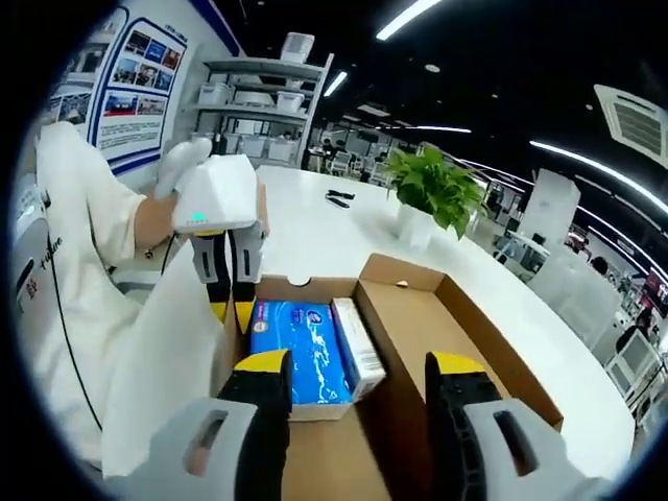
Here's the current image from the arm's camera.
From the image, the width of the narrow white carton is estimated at 32 millimetres.
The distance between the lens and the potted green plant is 601 millimetres.
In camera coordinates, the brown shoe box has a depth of 268 millimetres.
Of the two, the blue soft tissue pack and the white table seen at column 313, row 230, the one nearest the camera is the blue soft tissue pack.
